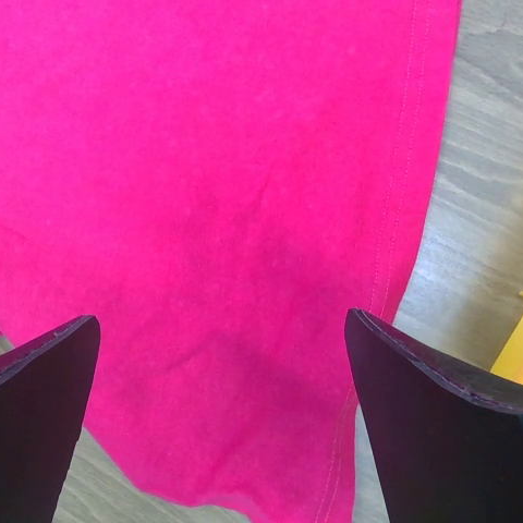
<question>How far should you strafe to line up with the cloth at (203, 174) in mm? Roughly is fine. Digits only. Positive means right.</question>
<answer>-13</answer>
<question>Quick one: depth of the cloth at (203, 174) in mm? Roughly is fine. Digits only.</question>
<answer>250</answer>
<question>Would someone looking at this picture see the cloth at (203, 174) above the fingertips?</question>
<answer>yes</answer>
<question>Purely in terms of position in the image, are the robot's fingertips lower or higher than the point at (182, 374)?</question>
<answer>higher</answer>
